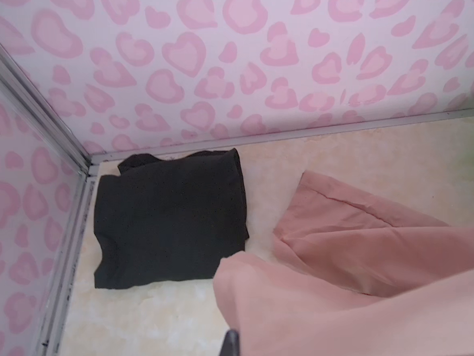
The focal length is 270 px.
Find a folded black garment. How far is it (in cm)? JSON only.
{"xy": [170, 218], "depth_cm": 48.6}
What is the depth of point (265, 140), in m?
0.610
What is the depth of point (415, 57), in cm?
50.4
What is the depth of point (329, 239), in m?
0.433
